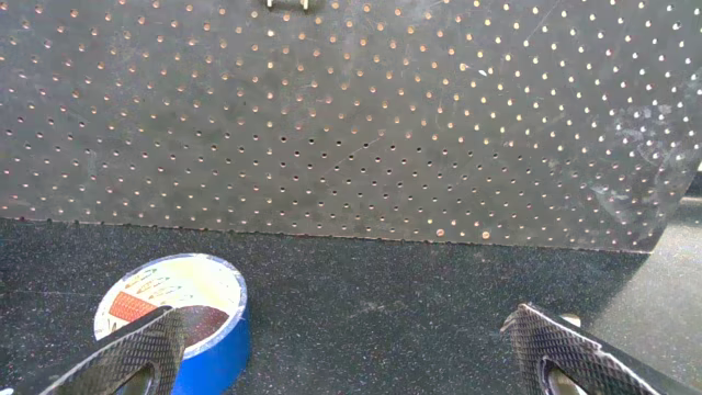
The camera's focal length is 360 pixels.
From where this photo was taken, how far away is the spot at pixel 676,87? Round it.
Around 30 cm
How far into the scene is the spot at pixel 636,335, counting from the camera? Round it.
Around 30 cm
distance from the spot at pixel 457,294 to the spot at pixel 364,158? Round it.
Around 15 cm
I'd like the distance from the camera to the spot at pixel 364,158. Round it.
Around 33 cm
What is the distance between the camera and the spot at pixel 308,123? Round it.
Around 32 cm
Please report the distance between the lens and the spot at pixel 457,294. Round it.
Around 32 cm
